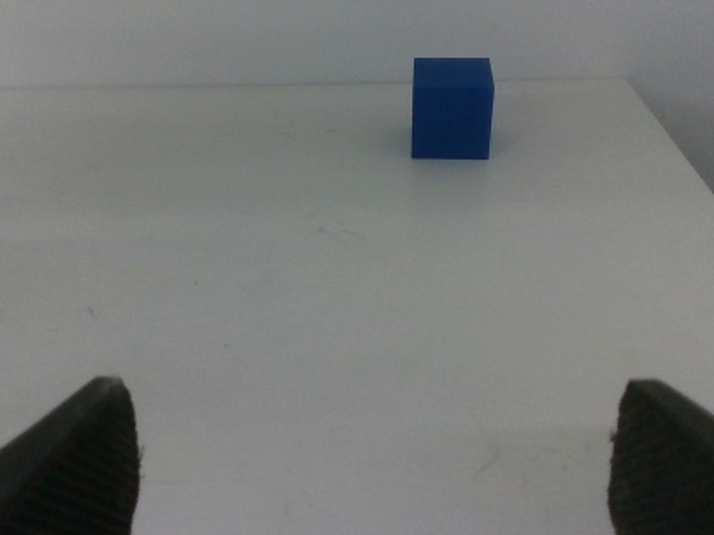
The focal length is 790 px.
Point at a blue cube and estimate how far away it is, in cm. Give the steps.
Location: (451, 107)
Edge pixels: (453, 58), (453, 158)
Size in pixels = 158 − 58 = 100 px
True size ≈ 6.8 cm
Depth = focal length × true size ÷ size in pixels = 790 × 6.8 ÷ 100 = 53.7 cm
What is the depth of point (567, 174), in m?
0.494
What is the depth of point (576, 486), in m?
0.287
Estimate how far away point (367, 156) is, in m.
0.527
